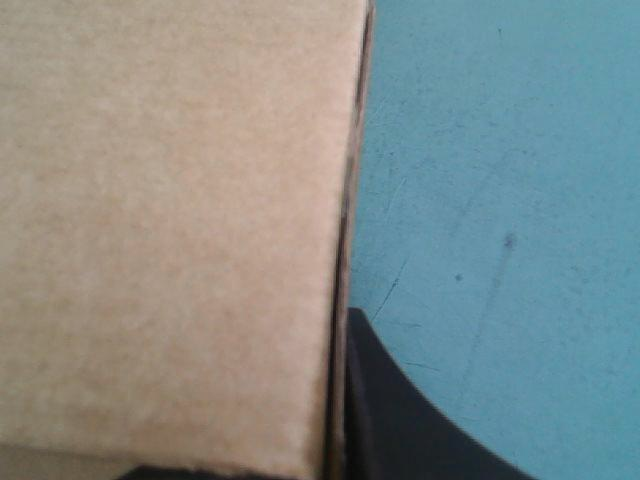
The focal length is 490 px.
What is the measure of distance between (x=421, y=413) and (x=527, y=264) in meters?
0.231

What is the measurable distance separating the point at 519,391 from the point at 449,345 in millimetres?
43

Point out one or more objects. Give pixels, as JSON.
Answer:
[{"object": "box", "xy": [170, 230]}]

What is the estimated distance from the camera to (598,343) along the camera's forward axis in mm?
273

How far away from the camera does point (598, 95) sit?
0.309m

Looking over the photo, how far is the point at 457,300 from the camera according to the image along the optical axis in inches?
11.04

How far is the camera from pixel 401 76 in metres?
0.316

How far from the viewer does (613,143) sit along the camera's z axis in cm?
30.1

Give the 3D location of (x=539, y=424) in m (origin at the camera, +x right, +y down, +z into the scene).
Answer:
(0.117, 0.110, 0.264)

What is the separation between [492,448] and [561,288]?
95mm

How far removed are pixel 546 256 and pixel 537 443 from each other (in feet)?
0.329

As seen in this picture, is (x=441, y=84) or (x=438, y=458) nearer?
(x=438, y=458)

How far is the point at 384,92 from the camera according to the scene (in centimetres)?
31.4

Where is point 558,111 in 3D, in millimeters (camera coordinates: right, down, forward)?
(148, -65, 308)

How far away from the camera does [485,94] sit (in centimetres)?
31.2

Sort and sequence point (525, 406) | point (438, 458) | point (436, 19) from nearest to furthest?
point (438, 458) → point (525, 406) → point (436, 19)

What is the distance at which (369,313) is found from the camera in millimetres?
280

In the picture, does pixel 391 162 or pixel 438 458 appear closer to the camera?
pixel 438 458
